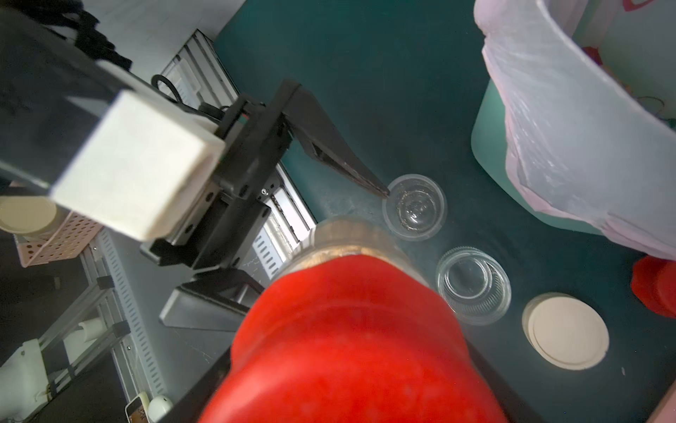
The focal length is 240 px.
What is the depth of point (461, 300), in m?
0.339
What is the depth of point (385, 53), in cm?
40.4
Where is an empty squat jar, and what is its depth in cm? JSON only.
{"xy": [474, 286], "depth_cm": 33.5}
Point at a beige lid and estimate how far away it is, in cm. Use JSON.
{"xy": [565, 332], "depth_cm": 28.7}
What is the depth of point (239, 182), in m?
0.119
